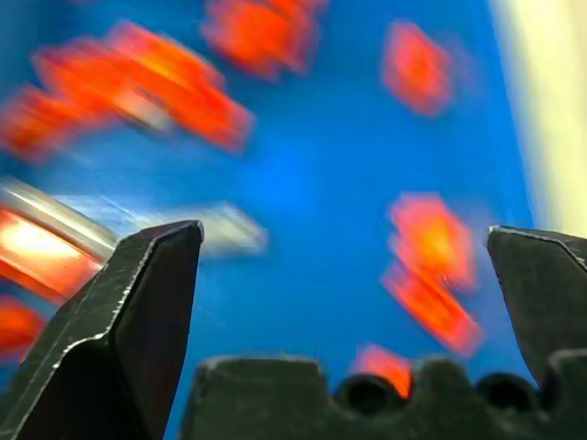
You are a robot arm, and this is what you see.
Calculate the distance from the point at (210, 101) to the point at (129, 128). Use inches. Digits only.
1.5

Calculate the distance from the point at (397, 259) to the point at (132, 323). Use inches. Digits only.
6.3

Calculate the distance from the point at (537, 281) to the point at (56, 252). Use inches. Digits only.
6.7

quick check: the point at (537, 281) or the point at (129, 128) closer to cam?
point at (537, 281)

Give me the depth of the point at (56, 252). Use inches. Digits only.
7.2

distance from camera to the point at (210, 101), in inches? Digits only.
8.7

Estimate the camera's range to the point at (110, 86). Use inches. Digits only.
8.5

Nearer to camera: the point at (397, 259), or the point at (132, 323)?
point at (132, 323)

